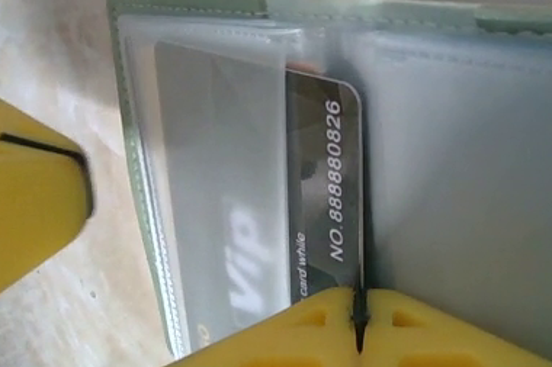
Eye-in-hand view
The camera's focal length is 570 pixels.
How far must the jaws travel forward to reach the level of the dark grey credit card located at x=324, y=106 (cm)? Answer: 1.7 cm
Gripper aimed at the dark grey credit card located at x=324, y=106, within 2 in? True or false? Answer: True
